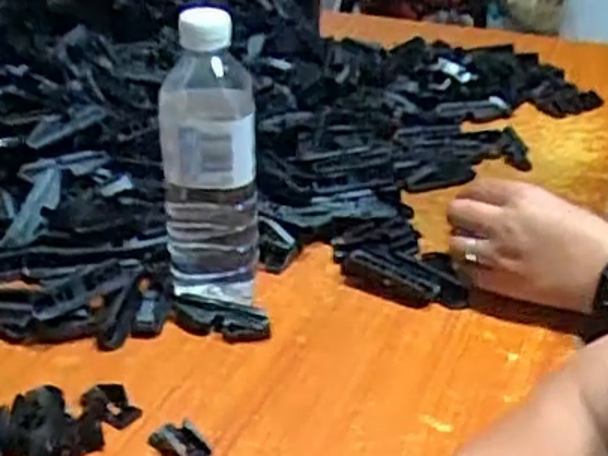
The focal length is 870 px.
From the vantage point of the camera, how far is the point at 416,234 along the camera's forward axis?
0.738 metres

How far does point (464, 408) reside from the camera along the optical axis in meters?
0.547

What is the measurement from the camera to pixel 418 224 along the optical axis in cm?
76.9

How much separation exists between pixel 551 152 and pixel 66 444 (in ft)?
1.992

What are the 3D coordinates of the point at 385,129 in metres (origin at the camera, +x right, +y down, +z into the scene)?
(0.086, -0.104, 0.918)

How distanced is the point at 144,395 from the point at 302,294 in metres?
0.157

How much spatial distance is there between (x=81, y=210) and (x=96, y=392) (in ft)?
0.648

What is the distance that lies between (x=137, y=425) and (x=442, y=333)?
22.3cm

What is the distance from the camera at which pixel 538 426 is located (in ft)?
1.112

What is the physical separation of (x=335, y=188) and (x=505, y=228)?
0.197 meters

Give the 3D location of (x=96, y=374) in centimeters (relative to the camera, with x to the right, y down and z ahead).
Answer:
(-13.5, 9.5, 57.4)

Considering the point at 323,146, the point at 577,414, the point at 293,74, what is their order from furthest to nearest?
the point at 293,74 → the point at 323,146 → the point at 577,414

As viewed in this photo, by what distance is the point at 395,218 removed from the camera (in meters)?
0.753

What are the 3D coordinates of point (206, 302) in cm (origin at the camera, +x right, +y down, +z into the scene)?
(-6.9, 5.3, 62.5)

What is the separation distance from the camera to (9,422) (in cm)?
51.8

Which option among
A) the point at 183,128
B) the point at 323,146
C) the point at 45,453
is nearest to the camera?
the point at 45,453

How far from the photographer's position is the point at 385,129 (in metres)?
0.918

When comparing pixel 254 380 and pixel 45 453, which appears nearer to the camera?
pixel 45 453

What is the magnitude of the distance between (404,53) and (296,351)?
0.633 m

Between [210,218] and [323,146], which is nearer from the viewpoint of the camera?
[210,218]

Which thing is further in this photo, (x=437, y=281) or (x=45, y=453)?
(x=437, y=281)

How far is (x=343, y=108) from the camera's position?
0.938m

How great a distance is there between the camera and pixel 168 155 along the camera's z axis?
596 mm
